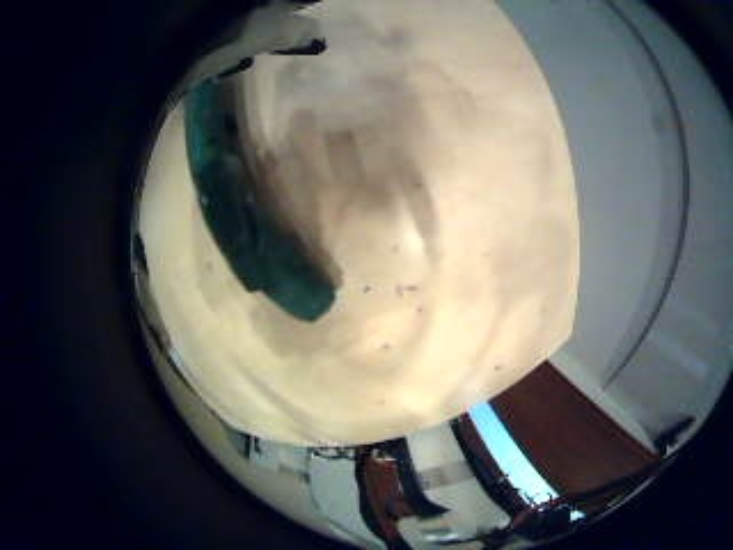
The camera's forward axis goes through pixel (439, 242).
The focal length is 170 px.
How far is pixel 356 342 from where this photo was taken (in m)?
0.12

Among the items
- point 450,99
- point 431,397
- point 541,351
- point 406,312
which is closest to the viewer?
point 450,99

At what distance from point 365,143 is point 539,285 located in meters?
0.21

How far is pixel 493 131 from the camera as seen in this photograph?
11.4cm

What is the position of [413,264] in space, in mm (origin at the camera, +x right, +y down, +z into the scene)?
(-19, 16, 120)

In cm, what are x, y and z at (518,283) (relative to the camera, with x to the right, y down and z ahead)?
(7.9, 4.1, 16.0)

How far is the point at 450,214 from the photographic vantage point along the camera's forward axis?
0.391 ft

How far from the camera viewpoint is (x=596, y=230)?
1.582 ft

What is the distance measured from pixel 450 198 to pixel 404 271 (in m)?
0.06

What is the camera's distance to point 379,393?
14.2cm

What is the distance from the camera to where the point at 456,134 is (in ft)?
0.35

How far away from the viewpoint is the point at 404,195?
10.6cm

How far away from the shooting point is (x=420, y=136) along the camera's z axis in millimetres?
100

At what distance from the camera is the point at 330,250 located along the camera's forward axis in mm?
99

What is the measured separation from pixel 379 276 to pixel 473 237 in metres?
0.07

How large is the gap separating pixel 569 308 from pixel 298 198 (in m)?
0.35

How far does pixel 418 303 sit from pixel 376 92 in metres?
0.15

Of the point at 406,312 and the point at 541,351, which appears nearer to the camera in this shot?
the point at 406,312

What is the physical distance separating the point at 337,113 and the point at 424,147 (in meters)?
0.06

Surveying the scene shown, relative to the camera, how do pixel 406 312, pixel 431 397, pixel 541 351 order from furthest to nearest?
1. pixel 541 351
2. pixel 431 397
3. pixel 406 312

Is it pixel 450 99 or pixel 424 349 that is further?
pixel 424 349

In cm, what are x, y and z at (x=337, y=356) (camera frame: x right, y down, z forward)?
(-8.9, 9.9, 11.8)

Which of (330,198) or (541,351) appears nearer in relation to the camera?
(330,198)
